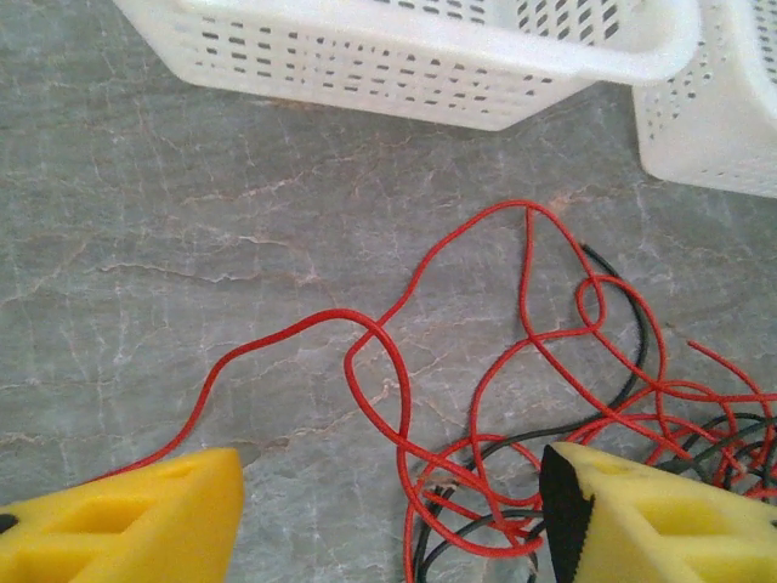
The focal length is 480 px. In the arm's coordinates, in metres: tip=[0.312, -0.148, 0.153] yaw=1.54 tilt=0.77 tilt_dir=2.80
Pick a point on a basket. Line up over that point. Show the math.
Basket: pixel (571, 45)
Going straight down, the gripper lands at: (309, 445)
Error right in the picture ≈ 0.081 m
Error up in the picture ≈ 0.146 m
Picture right, in the arm's axes = (cos(yaw), sin(yaw)) = (cos(1.54), sin(1.54)) = (0.031, 1.000)
Picture up, in the arm's axes = (-sin(yaw), cos(yaw)) = (-1.000, 0.031)
Move = error right × picture right + error up × picture up = 0.081 × (0.031, 1.000) + 0.146 × (-1.000, 0.031) = (-0.143, 0.086) m
Target = tip + move = (0.312, -0.148) + (-0.143, 0.086) = (0.169, -0.062) m
Length of the move = √((-0.143)² + 0.086²) = 0.167 m
Lined up before the move (within 0.02 m)? 0.167 ≥ 0.02, so no
